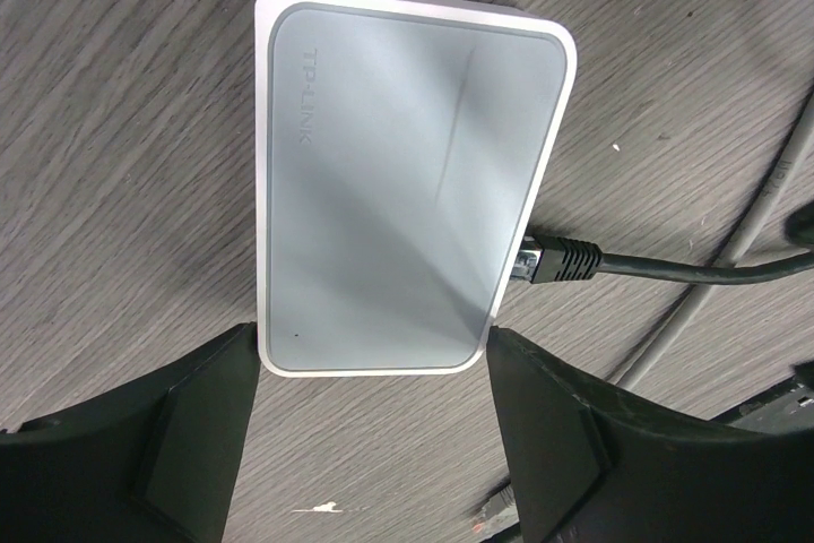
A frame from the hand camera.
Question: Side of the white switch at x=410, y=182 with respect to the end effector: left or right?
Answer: Right

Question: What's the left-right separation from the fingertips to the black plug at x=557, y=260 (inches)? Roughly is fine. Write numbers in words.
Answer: Two inches right

